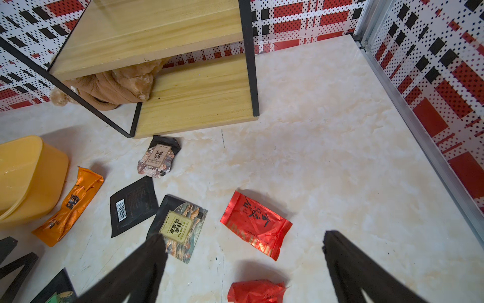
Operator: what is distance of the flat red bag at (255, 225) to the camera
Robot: 26.6 cm
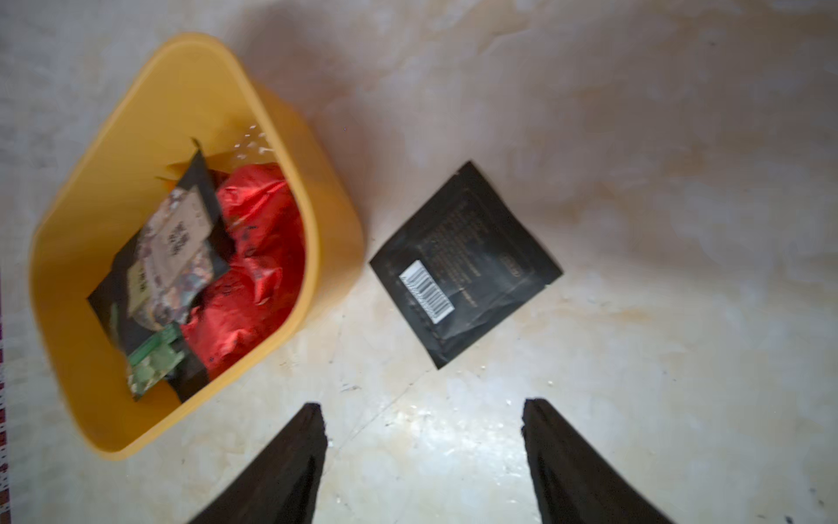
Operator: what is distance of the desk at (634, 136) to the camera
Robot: 14.7 cm
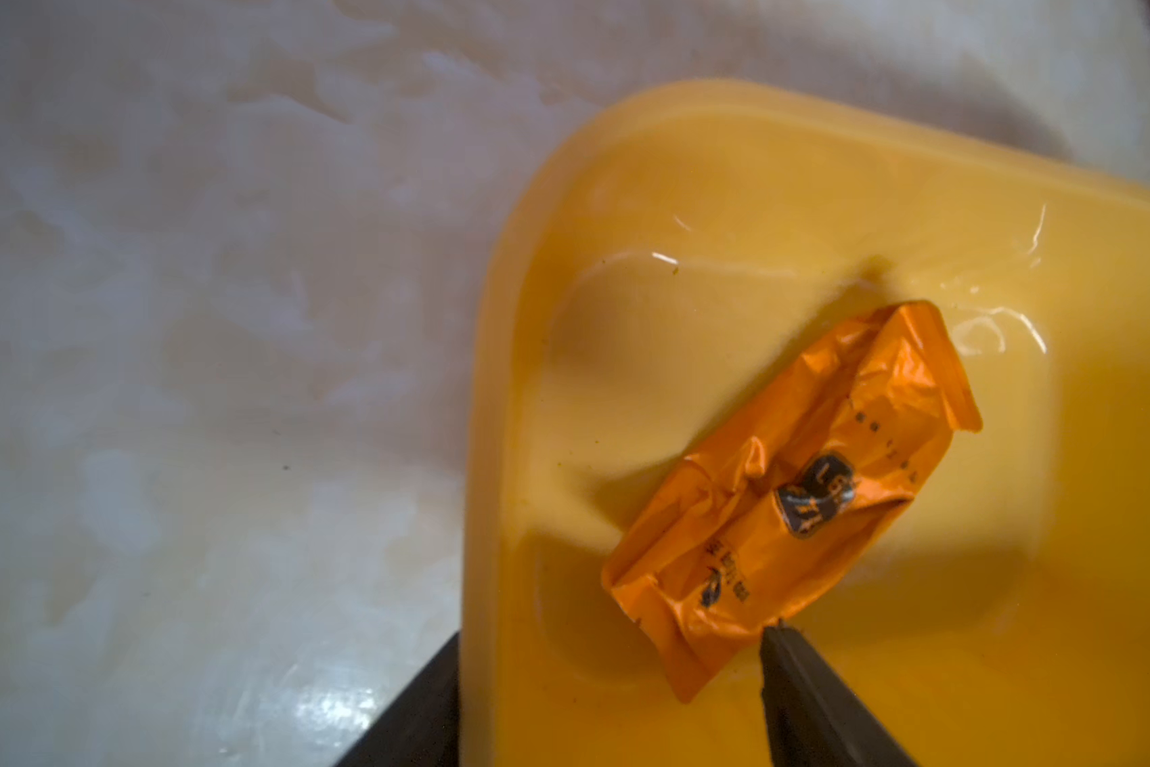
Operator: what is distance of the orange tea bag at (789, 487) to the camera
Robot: 13.6 cm
